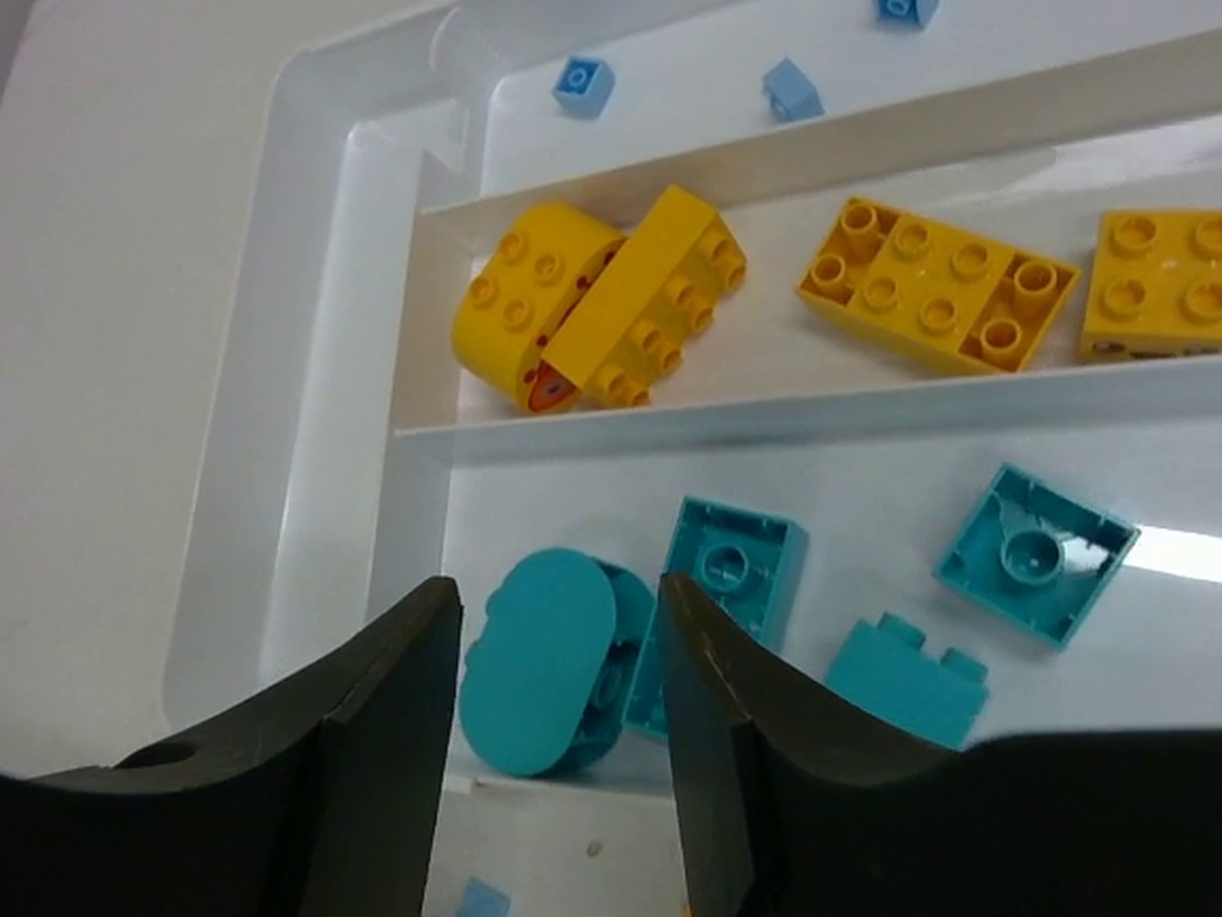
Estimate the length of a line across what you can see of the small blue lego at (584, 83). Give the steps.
True span ≈ 2.1 cm
Edges: (571, 115), (596, 59)
Span in the image = √((596 − 571)² + (115 − 59)²) = 61 px
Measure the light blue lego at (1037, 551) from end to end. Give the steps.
True span ≈ 3.0 cm
Edges: (1001, 614), (1068, 499)
Span in the image = √((1068 − 1001)² + (614 − 499)²) = 133 px
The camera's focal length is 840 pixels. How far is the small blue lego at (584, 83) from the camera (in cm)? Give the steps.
Distance from the camera = focal length × true span / span in the image = 840 × 2.1 / 61 = 28.9 cm
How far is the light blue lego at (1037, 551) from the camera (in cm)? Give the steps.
Distance from the camera = focal length × true span / span in the image = 840 × 3.0 / 133 = 18.9 cm
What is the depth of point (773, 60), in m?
0.28
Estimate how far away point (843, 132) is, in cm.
23.1
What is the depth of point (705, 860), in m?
0.09
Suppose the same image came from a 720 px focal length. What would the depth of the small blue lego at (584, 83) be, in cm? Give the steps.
Distance from the camera = focal length × true span / span in the image = 720 × 2.1 / 61 = 24.8 cm
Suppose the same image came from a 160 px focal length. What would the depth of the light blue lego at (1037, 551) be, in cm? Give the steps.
Distance from the camera = focal length × true span / span in the image = 160 × 3.0 / 133 = 3.6 cm
